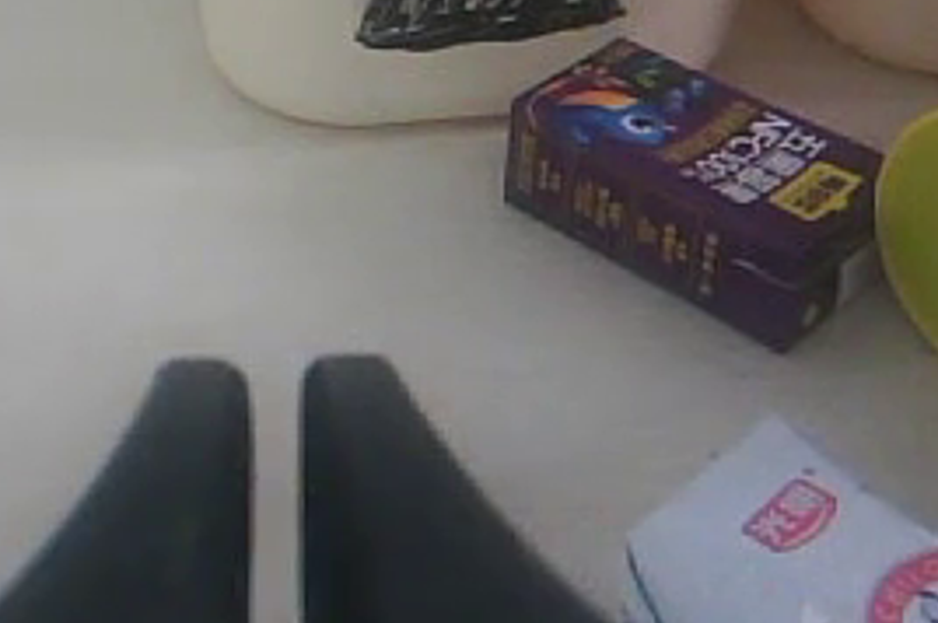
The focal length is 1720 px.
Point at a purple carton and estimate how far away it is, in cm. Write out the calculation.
Pixel: (701, 187)
Opposite edges: (535, 90), (862, 271)
Size in pixels = √((862 - 535)² + (271 - 90)²) = 374 px
Real size ≈ 9.1 cm
Depth = focal length × real size / size in pixels = 1720 × 9.1 / 374 = 41.9 cm
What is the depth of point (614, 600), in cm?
33.8
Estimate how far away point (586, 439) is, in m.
0.38
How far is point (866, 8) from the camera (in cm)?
49.6
